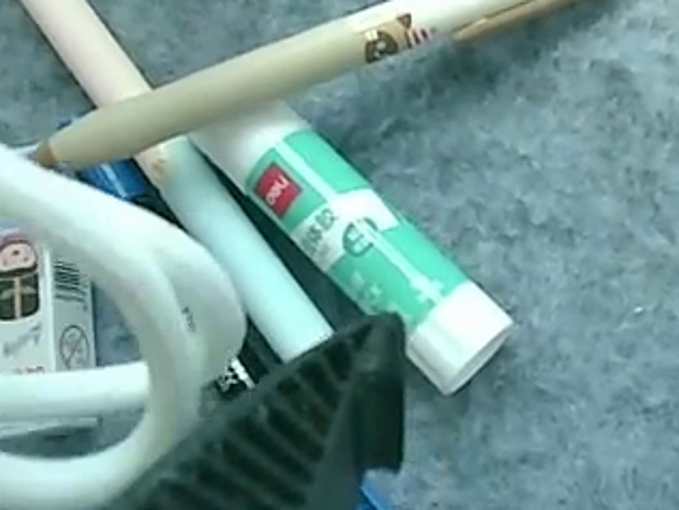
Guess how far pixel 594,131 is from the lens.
About 20.0 cm
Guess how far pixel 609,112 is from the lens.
About 19.9 cm
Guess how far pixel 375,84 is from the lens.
About 21.4 cm
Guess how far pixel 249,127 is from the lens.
About 20.0 cm
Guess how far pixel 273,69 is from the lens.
About 19.4 cm
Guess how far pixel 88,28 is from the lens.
About 22.5 cm
